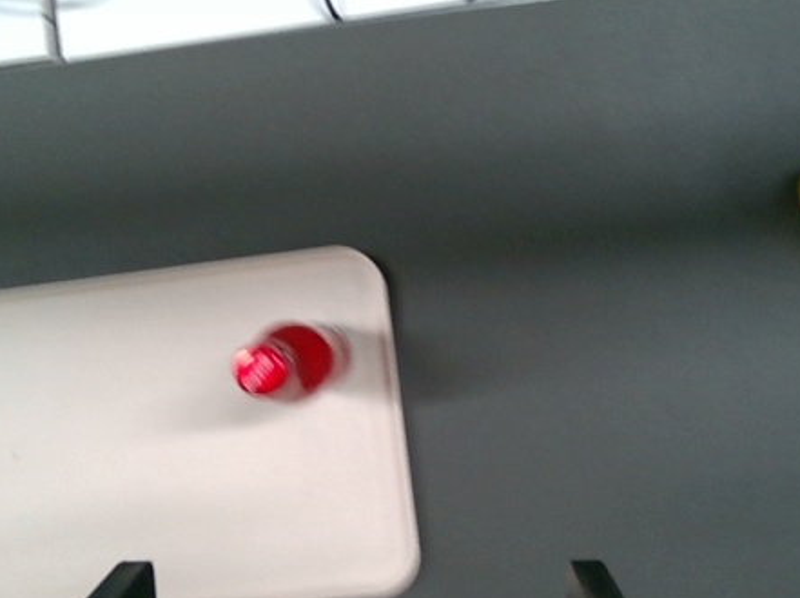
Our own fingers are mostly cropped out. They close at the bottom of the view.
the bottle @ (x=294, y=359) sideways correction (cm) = 5 to the left
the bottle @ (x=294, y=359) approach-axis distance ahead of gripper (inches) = 9
